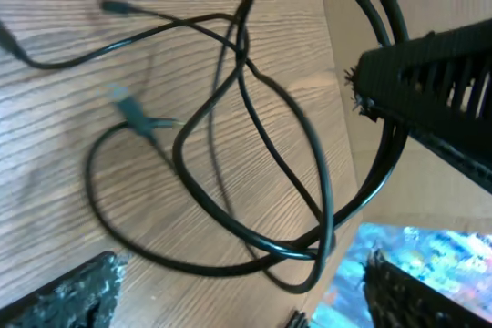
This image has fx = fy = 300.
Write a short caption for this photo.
A gripper's camera looks down at tangled black cables on a wooden surface.
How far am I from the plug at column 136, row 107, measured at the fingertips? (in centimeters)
About 24.5 centimetres.
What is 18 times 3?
54
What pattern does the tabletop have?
Wood grain
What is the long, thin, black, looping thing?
It is a cable.
